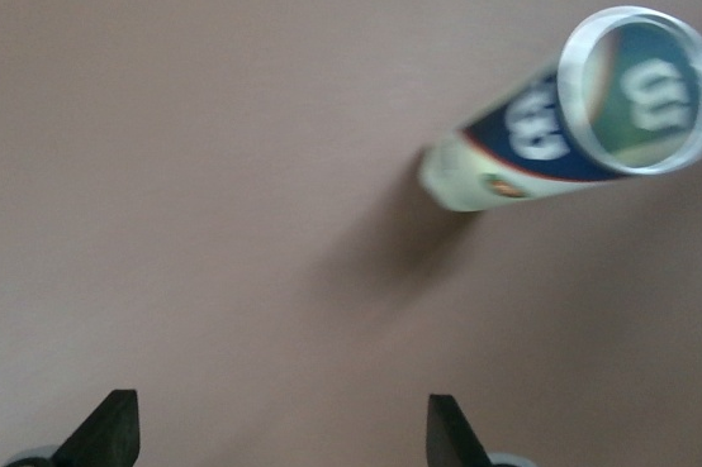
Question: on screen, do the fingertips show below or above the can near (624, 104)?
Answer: Below.

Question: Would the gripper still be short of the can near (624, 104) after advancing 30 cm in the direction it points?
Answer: No.

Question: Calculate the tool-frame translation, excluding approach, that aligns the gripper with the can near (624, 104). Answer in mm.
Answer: Right by 175 mm, up by 123 mm.

